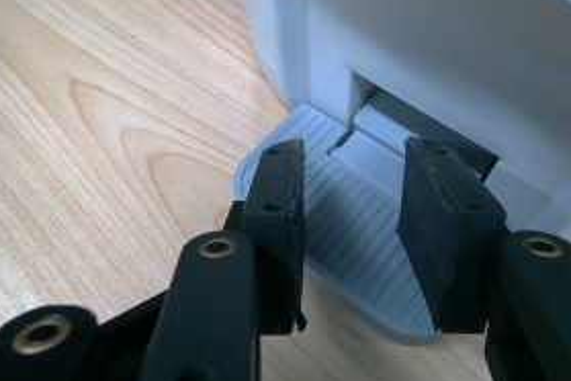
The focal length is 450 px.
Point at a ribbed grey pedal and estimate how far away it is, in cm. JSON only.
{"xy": [357, 255], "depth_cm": 9.4}
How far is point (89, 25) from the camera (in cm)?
16.9
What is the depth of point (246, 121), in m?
0.14
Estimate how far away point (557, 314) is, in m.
0.06
